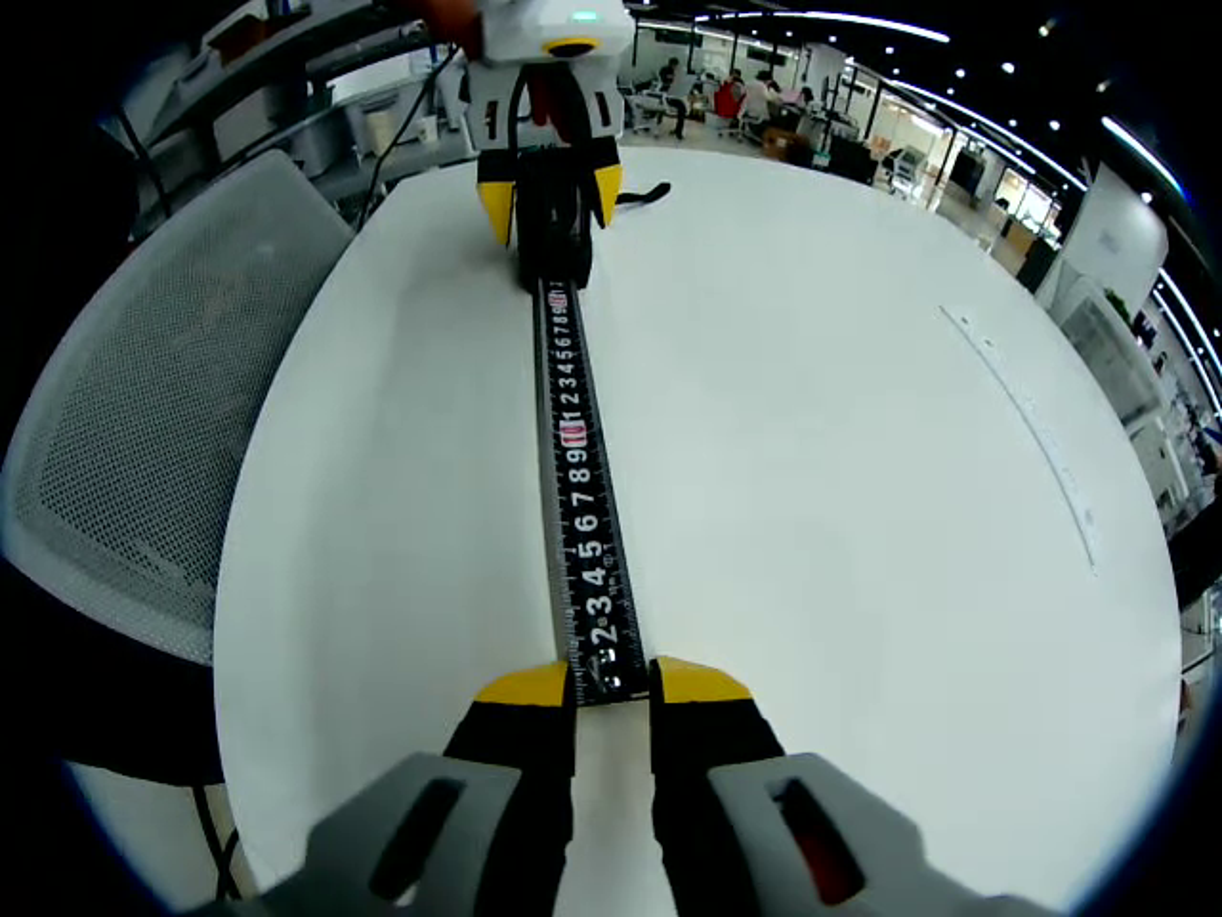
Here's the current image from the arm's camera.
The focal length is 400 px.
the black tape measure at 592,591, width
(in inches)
1.0 inches

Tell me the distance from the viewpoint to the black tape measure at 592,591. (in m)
0.131 meters

